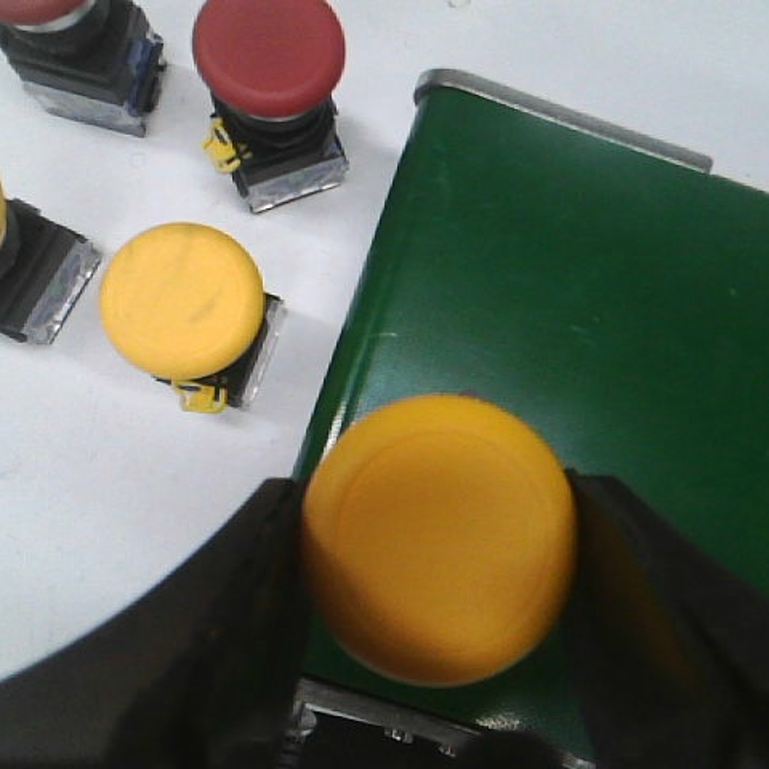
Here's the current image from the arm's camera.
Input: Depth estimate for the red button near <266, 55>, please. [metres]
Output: 0.198 metres
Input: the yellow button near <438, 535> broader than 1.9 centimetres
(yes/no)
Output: yes
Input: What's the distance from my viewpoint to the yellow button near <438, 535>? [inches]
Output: 4.3 inches
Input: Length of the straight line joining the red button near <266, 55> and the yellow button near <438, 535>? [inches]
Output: 5.5 inches
